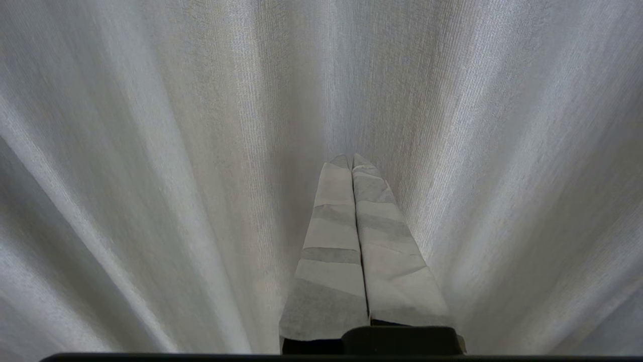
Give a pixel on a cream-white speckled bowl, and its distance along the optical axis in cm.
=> This photo doesn't show any cream-white speckled bowl.
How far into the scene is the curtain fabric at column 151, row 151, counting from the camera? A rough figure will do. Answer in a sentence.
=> Seen from the camera, the curtain fabric at column 151, row 151 lies at a depth of 21 centimetres.
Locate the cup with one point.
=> The camera can't see the cup from here.
